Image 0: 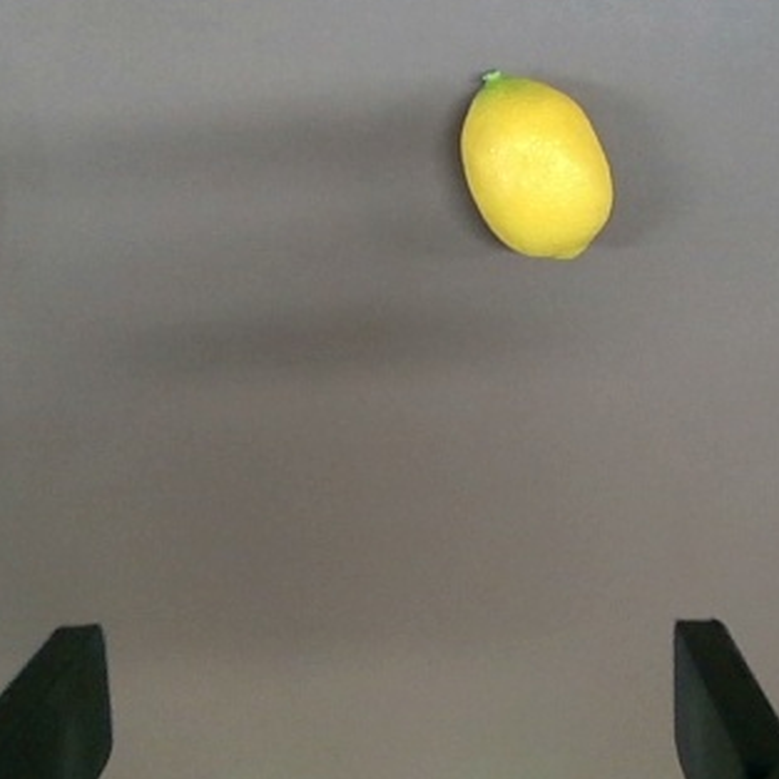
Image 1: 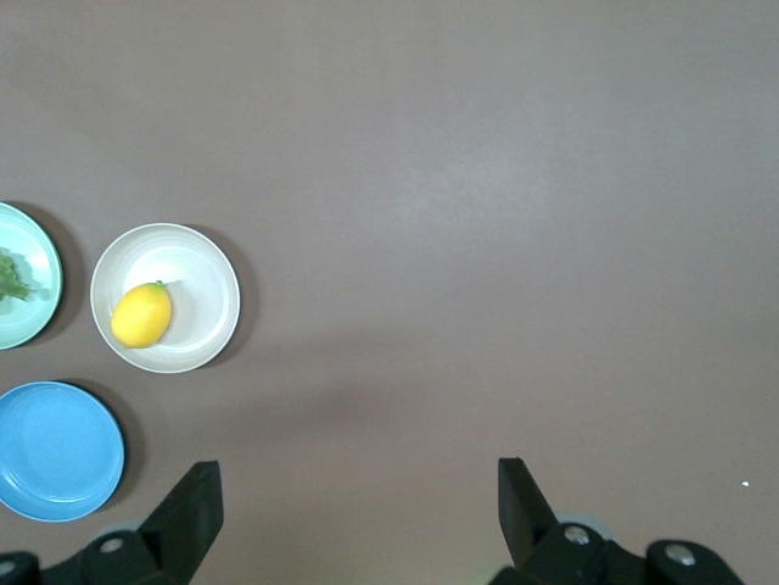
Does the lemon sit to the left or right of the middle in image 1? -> left
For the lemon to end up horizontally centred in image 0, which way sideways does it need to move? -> left
